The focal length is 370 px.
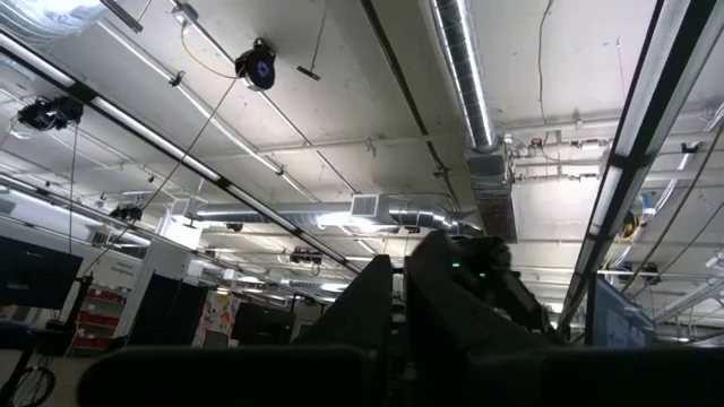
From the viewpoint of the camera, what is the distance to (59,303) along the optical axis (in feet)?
9.25

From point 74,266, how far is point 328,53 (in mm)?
2727

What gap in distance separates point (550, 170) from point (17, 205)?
5.87 metres

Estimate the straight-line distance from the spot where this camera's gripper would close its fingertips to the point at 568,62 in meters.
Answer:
2.22

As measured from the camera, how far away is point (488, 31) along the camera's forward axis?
1.83 meters

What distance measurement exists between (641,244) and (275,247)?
13.564ft

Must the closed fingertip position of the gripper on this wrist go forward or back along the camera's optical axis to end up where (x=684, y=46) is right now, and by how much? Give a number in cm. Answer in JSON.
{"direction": "forward", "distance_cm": 99.6}

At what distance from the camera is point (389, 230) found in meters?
3.51

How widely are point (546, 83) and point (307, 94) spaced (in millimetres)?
1498

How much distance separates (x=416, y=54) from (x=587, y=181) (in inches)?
63.94

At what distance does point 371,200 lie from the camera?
3400mm

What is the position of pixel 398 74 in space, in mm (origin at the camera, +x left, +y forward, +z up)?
(-202, 2204, 801)

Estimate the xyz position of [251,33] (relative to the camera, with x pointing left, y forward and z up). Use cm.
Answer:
(66.9, 214.5, 102.3)

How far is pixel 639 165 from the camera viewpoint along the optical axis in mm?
1507

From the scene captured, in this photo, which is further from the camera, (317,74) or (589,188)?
(589,188)

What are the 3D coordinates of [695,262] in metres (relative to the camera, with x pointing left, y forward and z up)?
(-3.099, 3.405, -0.526)

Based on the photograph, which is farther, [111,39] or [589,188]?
[589,188]

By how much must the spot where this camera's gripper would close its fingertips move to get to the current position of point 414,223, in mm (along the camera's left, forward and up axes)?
(-439, 3238, -130)

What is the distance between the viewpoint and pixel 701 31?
41.41 inches

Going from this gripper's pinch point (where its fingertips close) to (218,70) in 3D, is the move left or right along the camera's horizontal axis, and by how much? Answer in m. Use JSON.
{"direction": "left", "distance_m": 0.989}

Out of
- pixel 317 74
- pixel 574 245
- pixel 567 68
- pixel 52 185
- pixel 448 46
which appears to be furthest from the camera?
pixel 52 185

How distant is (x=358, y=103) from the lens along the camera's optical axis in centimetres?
250.3

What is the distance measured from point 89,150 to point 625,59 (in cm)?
459.3

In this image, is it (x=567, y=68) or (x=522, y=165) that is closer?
(x=567, y=68)

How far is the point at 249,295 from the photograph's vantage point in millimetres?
5074

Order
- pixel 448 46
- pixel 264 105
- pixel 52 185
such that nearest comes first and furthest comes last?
pixel 448 46, pixel 264 105, pixel 52 185

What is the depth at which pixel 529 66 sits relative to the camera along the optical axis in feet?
6.45
